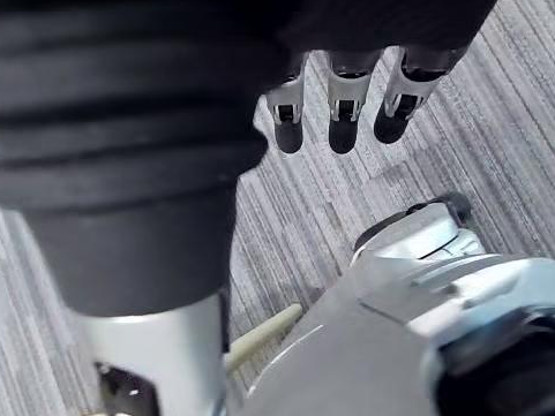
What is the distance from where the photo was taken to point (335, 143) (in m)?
0.202

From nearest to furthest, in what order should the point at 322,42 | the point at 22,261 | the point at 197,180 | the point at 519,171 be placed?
the point at 197,180 → the point at 322,42 → the point at 519,171 → the point at 22,261

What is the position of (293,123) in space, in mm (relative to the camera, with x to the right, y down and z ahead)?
(8, -40, 169)

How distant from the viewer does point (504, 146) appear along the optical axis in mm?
539

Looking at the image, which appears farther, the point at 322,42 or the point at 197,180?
the point at 322,42

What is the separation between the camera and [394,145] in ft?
1.968

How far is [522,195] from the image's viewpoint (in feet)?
1.718

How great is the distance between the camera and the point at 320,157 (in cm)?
64.4

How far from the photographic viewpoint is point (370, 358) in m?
0.104

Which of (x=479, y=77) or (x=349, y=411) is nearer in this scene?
(x=349, y=411)

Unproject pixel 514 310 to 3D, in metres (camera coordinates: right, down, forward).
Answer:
(0.075, 0.032, 0.106)

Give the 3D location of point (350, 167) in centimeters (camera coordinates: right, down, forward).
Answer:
(12.9, -7.2, 62.2)

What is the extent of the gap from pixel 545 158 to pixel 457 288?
0.537 meters

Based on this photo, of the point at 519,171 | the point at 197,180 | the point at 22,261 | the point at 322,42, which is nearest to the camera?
the point at 197,180

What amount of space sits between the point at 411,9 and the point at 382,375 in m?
0.088

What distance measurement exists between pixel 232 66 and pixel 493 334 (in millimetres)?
105

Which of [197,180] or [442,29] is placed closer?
[197,180]

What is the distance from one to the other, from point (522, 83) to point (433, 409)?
0.626 m

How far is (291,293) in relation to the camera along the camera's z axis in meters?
0.634

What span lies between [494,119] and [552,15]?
0.179 metres

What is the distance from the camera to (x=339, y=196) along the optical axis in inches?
24.51

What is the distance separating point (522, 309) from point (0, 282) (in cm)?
109.7

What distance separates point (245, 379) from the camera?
63.5cm
